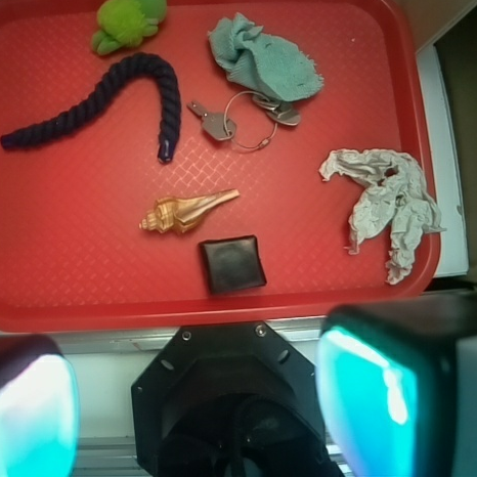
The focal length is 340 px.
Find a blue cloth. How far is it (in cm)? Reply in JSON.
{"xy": [263, 59], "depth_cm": 29.6}
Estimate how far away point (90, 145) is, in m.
0.31
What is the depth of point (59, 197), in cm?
30.6
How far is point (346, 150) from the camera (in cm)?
30.4
